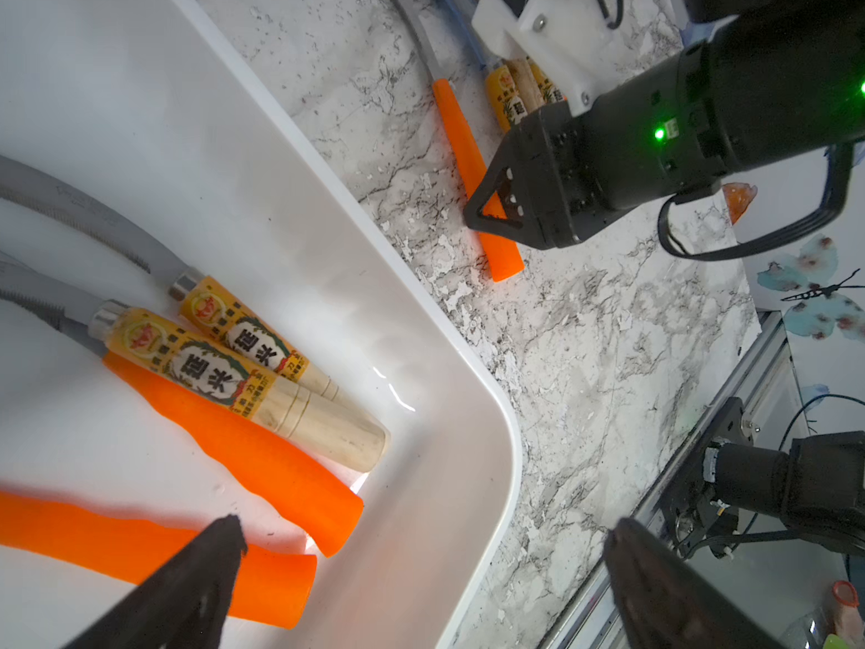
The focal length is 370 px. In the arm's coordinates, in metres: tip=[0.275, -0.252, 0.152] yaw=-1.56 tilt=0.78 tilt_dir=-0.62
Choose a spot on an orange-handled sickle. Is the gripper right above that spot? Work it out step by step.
Orange-handled sickle: at (122, 548)
Going straight down, the gripper lands at: (310, 456)
Gap right in the image ≈ -0.074 m
Gap up in the image ≈ -0.032 m
Image right, in the arm's axes = (cos(yaw), sin(yaw)) = (cos(-1.56), sin(-1.56)) = (0.011, -1.000)
Image up, in the arm's axes = (-sin(yaw), cos(yaw)) = (1.000, 0.011)
Move = gap right · image right + gap up · image up = -0.074 · (0.011, -1.000) + (-0.032) · (1.000, 0.011) = (-0.033, 0.074) m
New position = tip + move = (0.275, -0.252) + (-0.033, 0.074) = (0.242, -0.178) m
Length of the move = √((-0.033)² + 0.074²) = 0.081 m
Lined up (within 0.02 m)? 0.081 ≥ 0.02, so no
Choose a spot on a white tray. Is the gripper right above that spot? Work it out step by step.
White tray: at (96, 81)
Going straight down, the gripper lands at: (310, 456)
Gap right in the image ≈ -0.101 m
Gap up in the image ≈ 0.168 m
Image right, in the arm's axes = (cos(yaw), sin(yaw)) = (cos(-1.56), sin(-1.56)) = (0.011, -1.000)
Image up, in the arm's axes = (-sin(yaw), cos(yaw)) = (1.000, 0.011)
Move = gap right · image right + gap up · image up = -0.101 · (0.011, -1.000) + 0.168 · (1.000, 0.011) = (0.167, 0.103) m
New position = tip + move = (0.275, -0.252) + (0.167, 0.103) = (0.442, -0.149) m
Length of the move = √(0.167² + 0.103²) = 0.196 m
Lined up (within 0.02 m)? 0.196 ≥ 0.02, so no
